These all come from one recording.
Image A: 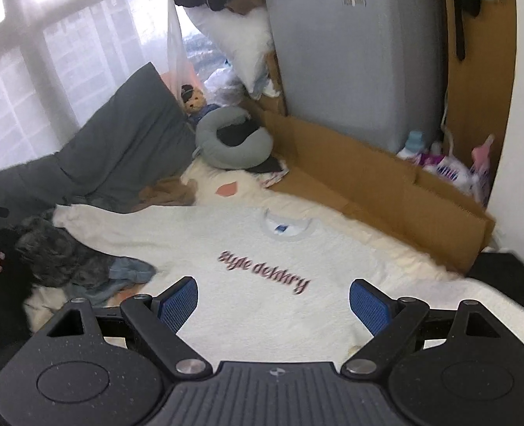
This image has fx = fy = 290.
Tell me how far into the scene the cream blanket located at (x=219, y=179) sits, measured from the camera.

Approx. 102.5 cm.

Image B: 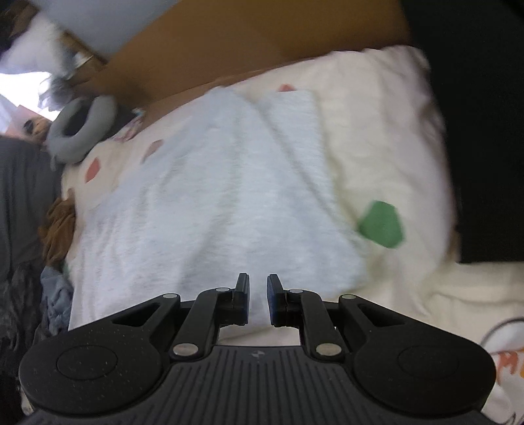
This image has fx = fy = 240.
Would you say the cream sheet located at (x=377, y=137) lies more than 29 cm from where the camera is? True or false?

False.

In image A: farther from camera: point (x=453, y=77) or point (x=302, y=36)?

Point (x=302, y=36).

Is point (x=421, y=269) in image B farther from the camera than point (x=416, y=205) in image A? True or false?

False.

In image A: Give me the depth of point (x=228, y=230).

Approx. 90.6 cm.

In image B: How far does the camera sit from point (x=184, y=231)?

Approx. 30.5 cm.

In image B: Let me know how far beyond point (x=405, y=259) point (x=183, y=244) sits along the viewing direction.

Approx. 13.0 cm.

